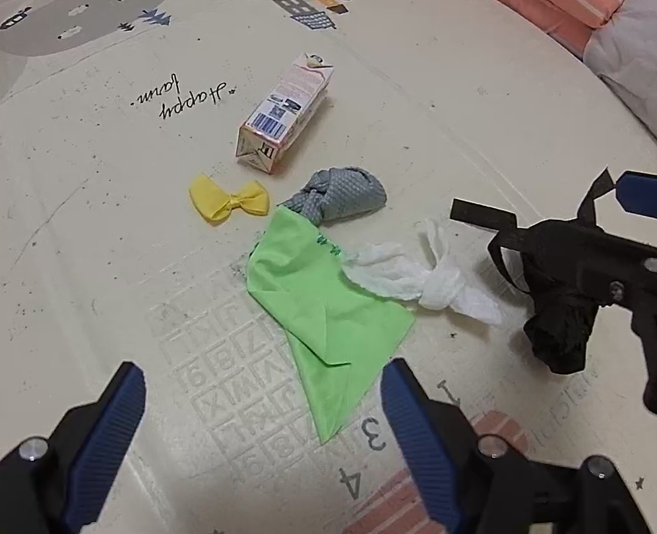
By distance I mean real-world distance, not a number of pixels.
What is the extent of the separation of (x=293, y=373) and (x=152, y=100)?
0.321 meters

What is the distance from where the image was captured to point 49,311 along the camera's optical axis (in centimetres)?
27.2

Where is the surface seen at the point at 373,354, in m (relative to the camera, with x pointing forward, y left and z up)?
(0.286, -0.033, -0.062)

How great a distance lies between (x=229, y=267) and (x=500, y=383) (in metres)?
0.231

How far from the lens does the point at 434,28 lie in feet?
1.609

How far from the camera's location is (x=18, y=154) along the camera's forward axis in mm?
334

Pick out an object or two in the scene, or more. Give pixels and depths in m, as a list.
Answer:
- crumpled strapped bag (557,298): 0.270 m

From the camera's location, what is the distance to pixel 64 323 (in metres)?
0.270

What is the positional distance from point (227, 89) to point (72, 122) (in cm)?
17.8

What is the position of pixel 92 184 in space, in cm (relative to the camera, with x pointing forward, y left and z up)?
(32.8, 21.9, 7.9)

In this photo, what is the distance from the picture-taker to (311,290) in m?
0.301

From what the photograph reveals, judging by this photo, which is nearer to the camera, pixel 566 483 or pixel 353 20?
pixel 566 483

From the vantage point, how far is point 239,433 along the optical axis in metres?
0.254

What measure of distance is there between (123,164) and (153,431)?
0.248m

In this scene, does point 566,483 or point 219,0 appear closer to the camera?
point 566,483

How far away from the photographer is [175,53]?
41.4cm

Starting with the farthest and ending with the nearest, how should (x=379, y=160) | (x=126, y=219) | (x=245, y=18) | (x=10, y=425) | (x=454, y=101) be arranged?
(x=245, y=18)
(x=454, y=101)
(x=379, y=160)
(x=126, y=219)
(x=10, y=425)

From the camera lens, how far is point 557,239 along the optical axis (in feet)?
0.900
